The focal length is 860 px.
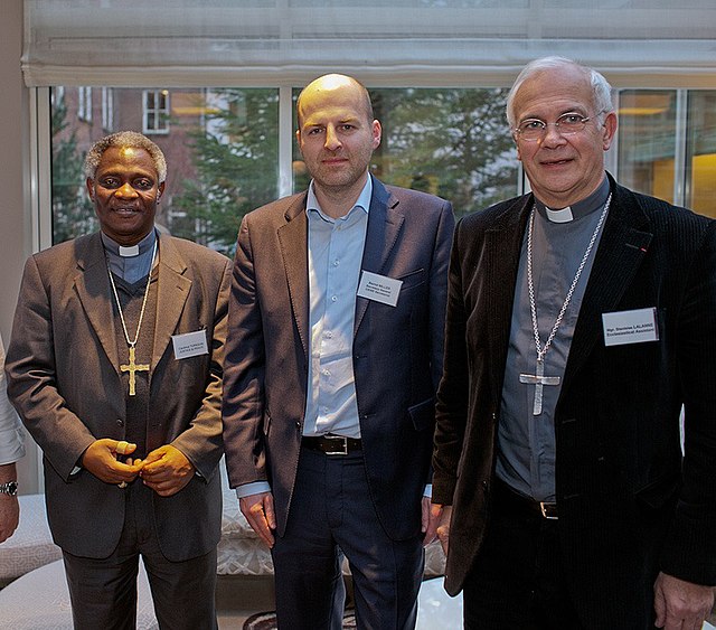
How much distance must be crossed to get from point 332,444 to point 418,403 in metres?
0.24

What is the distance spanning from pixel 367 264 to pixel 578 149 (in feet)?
2.17

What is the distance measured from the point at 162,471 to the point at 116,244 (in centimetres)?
67

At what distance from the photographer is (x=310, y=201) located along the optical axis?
7.48 feet

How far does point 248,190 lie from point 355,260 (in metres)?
2.59

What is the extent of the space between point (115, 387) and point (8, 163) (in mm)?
2551

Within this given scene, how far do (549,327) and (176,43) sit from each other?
127 inches

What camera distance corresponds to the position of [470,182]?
477cm

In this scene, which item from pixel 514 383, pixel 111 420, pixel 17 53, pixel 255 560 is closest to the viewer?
pixel 514 383

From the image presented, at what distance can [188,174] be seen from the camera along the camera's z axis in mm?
4695

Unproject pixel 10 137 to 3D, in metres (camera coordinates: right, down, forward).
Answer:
(-1.79, -0.92, 4.42)

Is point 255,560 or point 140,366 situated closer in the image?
point 140,366

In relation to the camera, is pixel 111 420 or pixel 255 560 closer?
pixel 111 420

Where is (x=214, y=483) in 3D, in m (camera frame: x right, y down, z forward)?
(-0.43, 0.50, 2.55)

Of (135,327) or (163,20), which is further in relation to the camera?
(163,20)

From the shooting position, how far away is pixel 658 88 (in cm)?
455

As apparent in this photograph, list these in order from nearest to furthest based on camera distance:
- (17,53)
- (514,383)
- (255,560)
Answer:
(514,383)
(255,560)
(17,53)

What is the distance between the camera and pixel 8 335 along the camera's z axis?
449cm

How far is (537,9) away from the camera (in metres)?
4.36

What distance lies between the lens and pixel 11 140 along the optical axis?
442cm

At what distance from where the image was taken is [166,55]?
433 centimetres

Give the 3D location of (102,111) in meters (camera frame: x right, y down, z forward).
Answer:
(-1.39, -1.11, 4.68)

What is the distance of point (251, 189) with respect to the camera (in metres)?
4.69
